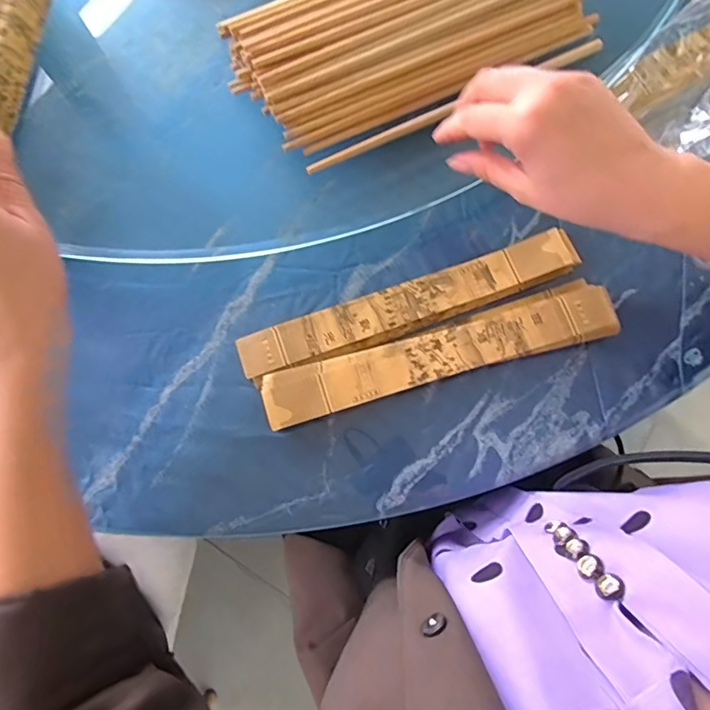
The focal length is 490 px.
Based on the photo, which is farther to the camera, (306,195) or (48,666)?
(306,195)

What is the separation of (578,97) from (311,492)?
11.82 inches

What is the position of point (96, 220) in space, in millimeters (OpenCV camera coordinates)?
(-203, -106, 386)

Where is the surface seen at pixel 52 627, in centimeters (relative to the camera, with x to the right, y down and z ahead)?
(-15.8, 14.3, 25.6)

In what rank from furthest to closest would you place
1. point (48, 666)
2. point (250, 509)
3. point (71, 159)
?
point (71, 159), point (250, 509), point (48, 666)

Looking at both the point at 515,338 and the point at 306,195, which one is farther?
the point at 306,195

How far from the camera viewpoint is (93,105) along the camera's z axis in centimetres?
41.1

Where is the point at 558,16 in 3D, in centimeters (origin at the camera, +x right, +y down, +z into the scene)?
(16.4, -27.2, 39.5)

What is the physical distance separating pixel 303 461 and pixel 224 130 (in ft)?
0.956

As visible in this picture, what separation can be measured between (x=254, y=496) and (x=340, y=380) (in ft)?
0.350

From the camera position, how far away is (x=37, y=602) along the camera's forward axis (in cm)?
25.8

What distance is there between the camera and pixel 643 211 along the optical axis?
0.904ft

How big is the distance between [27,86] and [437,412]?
42.5 centimetres

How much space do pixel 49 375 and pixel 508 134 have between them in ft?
0.978

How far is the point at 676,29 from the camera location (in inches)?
17.44

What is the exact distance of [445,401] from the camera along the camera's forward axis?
0.374 meters

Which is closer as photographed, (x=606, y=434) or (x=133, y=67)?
(x=606, y=434)

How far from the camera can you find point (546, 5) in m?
0.391

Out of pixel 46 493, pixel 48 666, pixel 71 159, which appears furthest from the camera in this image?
pixel 71 159

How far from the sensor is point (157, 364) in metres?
0.385

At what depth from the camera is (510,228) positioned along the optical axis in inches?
15.93

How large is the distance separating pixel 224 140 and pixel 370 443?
287 mm

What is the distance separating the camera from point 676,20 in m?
0.445
